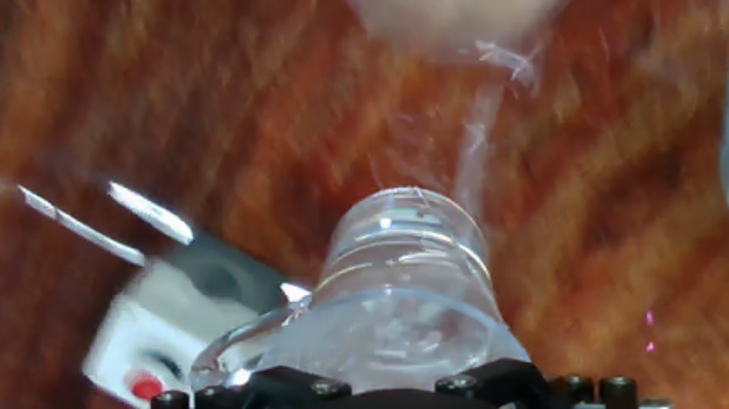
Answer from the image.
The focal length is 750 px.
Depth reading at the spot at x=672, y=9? 35.5 cm
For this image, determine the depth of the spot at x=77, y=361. 58.4 cm
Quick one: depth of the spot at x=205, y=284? 45.9 cm
